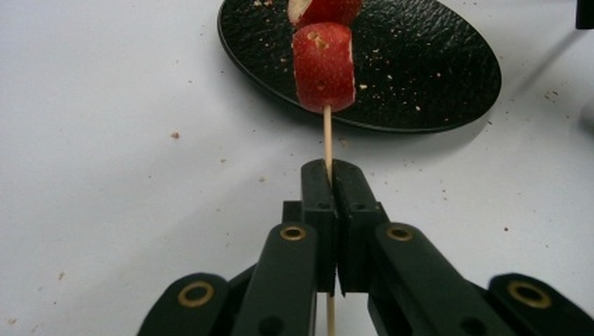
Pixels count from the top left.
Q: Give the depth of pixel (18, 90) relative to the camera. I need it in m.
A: 0.176 meters
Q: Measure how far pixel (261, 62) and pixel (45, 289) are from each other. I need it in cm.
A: 15.7 centimeters
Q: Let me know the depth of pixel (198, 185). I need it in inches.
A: 6.1 inches
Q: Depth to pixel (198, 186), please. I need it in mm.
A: 154 millimeters
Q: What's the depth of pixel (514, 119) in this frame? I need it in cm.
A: 22.4 centimeters
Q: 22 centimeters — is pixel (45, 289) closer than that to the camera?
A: yep
